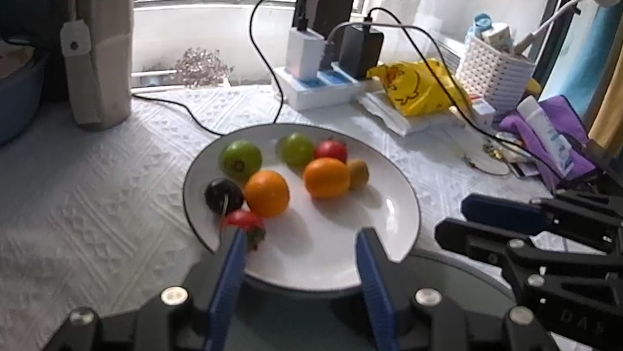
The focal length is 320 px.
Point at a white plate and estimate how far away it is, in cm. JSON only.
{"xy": [307, 252], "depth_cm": 21.9}
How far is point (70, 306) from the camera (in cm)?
14.9
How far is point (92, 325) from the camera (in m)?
0.063
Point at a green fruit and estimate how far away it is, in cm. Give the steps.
Location: (240, 159)
Opposite edges: (224, 172), (257, 147)
Span in pixels = sqrt((257 - 224)^2 + (172 - 147)^2) = 41 px
Physical span ≈ 3.3 cm
Depth = focal length * physical span / span in pixels = 320 * 3.3 / 41 = 25.8 cm
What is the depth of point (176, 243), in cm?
21.0
